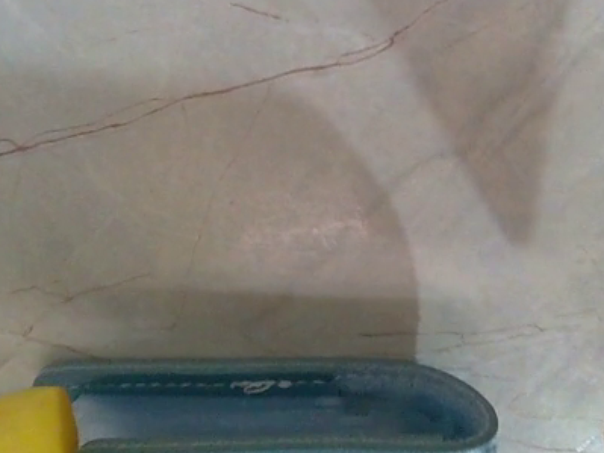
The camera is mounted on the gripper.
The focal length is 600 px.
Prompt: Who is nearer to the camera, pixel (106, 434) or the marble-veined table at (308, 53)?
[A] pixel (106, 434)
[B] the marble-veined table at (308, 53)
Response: [B]

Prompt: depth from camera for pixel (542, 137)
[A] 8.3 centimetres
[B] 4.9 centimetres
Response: [A]

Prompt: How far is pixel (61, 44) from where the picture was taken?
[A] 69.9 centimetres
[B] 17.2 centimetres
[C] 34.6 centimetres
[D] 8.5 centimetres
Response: [D]

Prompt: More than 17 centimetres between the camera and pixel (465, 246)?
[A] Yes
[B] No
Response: [B]

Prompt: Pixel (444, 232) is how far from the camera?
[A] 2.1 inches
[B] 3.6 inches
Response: [B]

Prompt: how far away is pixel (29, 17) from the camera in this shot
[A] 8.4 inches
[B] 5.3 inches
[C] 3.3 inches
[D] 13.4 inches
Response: [C]

